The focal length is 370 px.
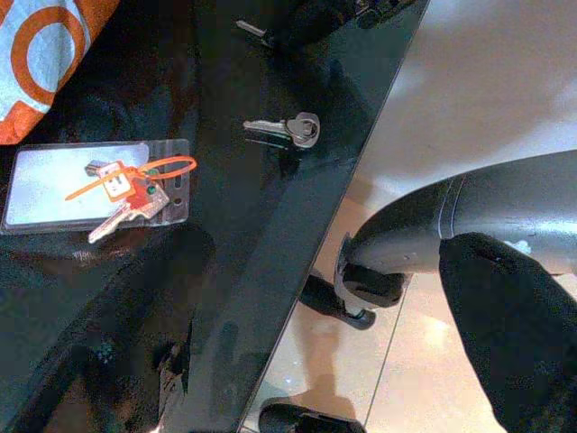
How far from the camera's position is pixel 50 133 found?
0.244 meters

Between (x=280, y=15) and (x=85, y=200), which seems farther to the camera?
(x=280, y=15)

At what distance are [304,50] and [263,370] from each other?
243 millimetres

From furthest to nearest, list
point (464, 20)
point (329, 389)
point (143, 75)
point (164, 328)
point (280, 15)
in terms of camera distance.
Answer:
1. point (329, 389)
2. point (464, 20)
3. point (280, 15)
4. point (143, 75)
5. point (164, 328)

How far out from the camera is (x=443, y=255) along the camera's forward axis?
0.102 m

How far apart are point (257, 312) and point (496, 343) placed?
0.542 feet

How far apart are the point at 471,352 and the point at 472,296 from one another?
0.012m

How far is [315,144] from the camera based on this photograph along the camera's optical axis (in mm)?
268

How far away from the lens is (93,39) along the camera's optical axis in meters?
0.255

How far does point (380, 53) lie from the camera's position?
1.004 feet

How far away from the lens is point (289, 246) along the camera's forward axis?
0.241 meters

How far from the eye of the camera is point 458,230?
31.4 cm

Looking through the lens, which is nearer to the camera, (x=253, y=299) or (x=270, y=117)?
(x=253, y=299)

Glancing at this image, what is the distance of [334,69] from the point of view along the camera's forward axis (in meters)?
0.294

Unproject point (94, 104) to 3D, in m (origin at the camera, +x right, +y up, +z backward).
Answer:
(-0.139, 0.080, -0.256)

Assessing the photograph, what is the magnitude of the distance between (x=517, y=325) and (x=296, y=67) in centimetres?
26.4

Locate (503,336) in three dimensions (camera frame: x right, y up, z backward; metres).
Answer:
(0.043, -0.024, -0.074)
